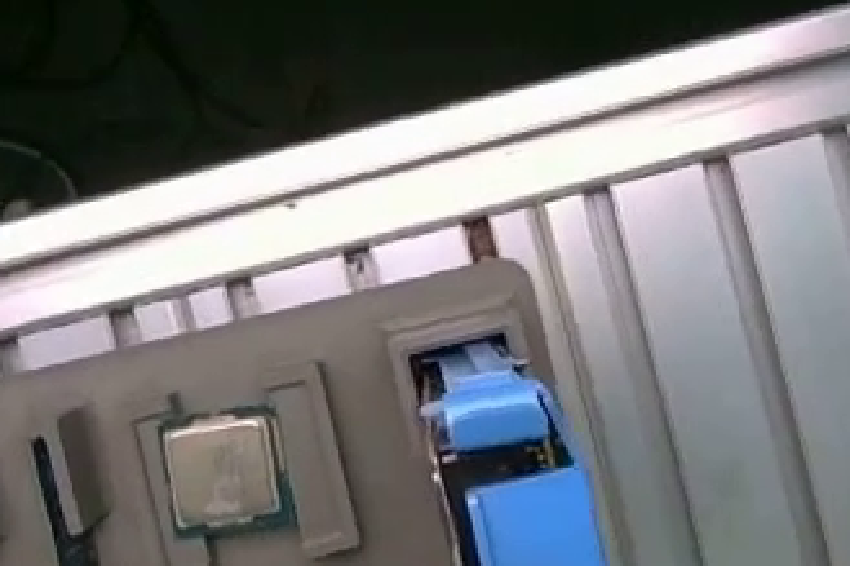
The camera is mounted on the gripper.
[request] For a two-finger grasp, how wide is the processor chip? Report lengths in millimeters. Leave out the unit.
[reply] 35
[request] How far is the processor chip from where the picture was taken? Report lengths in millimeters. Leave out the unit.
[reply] 312
